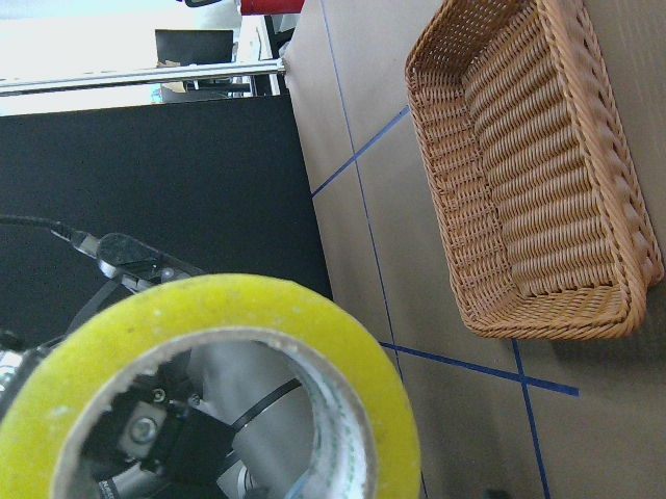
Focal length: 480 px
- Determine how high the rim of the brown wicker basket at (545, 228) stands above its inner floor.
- 57 millimetres
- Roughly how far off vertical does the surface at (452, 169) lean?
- 25 deg
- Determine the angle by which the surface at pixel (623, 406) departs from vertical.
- 90 deg
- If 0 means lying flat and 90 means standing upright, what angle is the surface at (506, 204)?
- 2 deg
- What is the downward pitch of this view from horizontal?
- 16 deg
